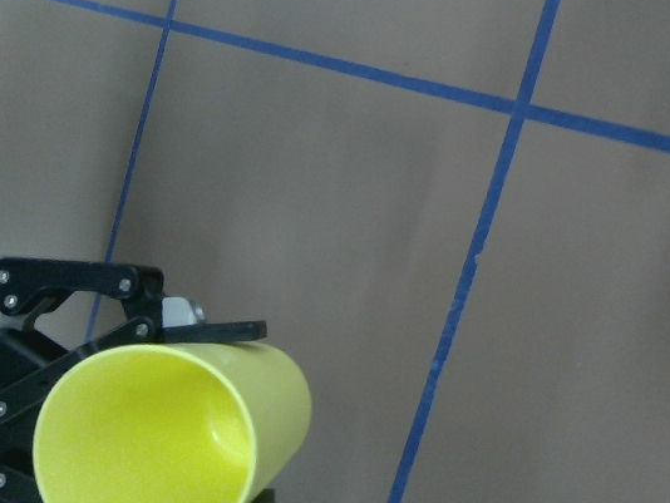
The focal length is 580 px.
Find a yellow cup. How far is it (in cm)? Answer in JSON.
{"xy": [146, 422], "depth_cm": 23.4}
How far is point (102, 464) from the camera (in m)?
0.215
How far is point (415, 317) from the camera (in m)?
0.413
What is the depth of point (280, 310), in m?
0.482
